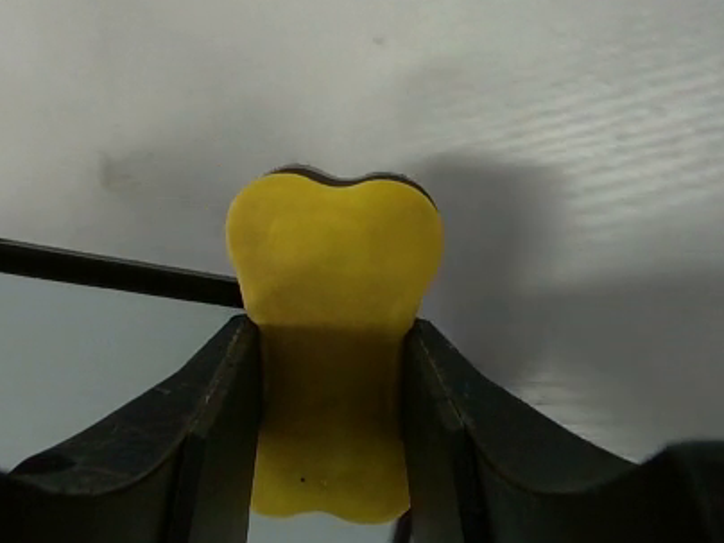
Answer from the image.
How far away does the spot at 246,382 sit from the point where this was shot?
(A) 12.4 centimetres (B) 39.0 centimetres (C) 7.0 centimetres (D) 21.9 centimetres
(A) 12.4 centimetres
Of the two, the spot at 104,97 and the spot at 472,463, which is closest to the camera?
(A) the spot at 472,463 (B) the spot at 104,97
(A) the spot at 472,463
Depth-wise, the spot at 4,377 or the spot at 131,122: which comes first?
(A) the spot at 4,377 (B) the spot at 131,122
(B) the spot at 131,122
